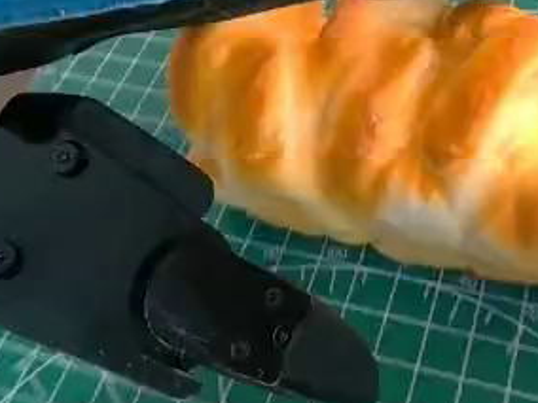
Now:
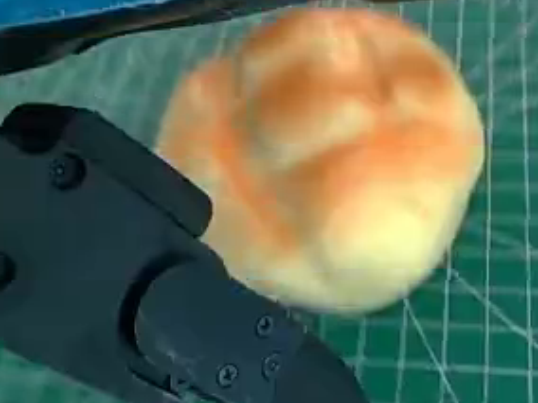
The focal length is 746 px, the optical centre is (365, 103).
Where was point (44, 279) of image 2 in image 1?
on the gripper
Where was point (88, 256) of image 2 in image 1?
on the gripper
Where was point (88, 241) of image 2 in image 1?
on the gripper
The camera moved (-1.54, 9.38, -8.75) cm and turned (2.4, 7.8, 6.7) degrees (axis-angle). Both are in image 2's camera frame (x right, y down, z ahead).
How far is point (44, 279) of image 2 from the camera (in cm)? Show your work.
Same point in image 1: it moves with the camera, so can't triangulate
Depth ~ 8.0 cm
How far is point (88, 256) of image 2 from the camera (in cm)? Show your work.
Same point in image 1: it moves with the camera, so can't triangulate
Depth ~ 8.3 cm
